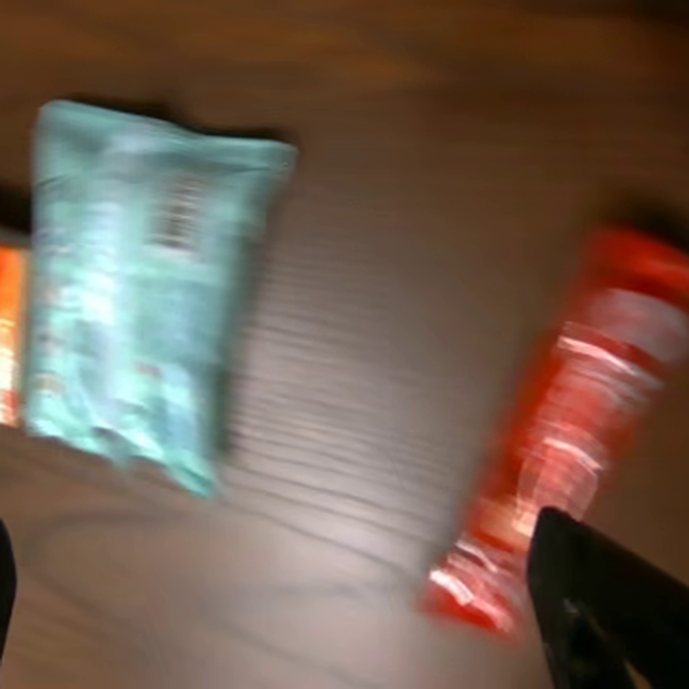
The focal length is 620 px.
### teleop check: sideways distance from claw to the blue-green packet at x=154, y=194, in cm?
3.6 centimetres left

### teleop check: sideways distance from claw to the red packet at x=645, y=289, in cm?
11.0 centimetres right

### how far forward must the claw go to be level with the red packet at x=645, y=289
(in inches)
3.8 inches

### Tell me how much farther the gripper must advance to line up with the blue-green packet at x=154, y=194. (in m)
0.135 metres

